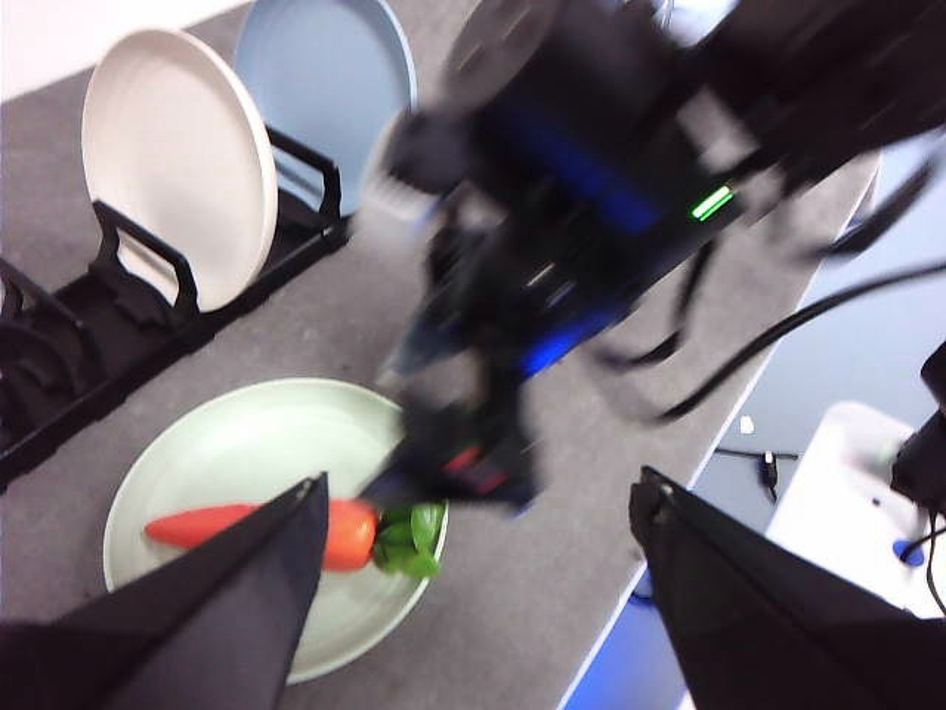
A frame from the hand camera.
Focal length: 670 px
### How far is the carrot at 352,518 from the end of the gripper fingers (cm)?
28.3

